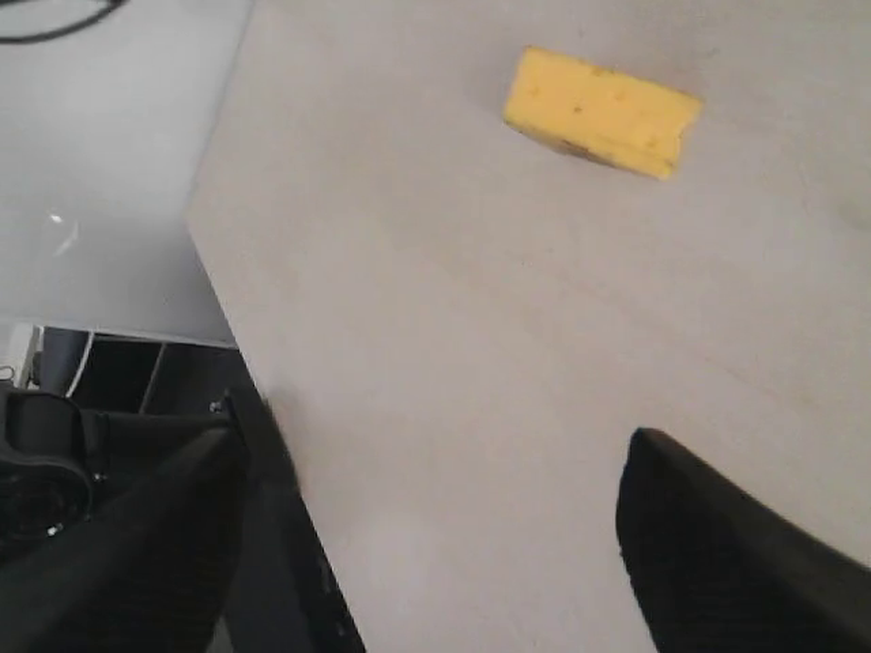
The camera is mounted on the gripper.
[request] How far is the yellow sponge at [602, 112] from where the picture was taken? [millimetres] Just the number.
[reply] 266
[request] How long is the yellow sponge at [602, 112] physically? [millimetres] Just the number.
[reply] 75
